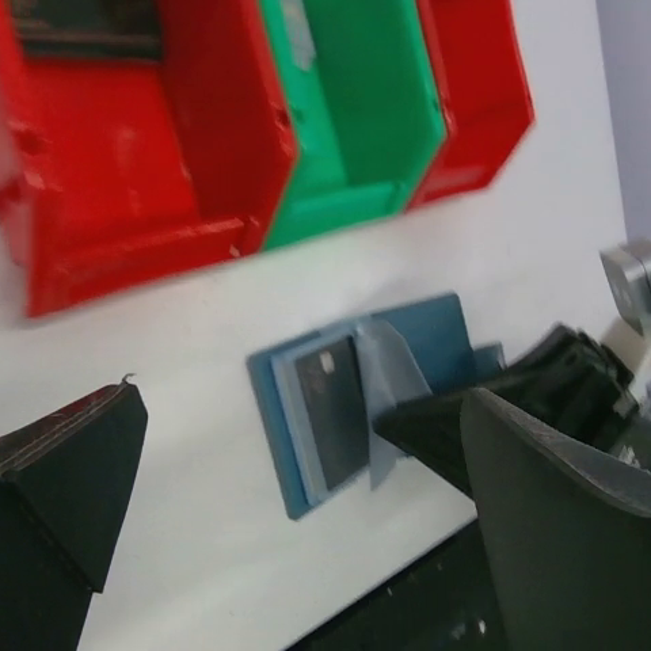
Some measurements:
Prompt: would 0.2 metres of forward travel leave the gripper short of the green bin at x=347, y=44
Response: yes

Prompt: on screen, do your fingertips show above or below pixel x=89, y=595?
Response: above

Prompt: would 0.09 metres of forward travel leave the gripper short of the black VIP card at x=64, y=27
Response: yes

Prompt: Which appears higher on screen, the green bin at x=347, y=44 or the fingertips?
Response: the green bin at x=347, y=44

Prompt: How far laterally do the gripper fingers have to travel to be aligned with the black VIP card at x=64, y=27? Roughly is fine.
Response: left by 0.11 metres

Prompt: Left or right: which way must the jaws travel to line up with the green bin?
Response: right

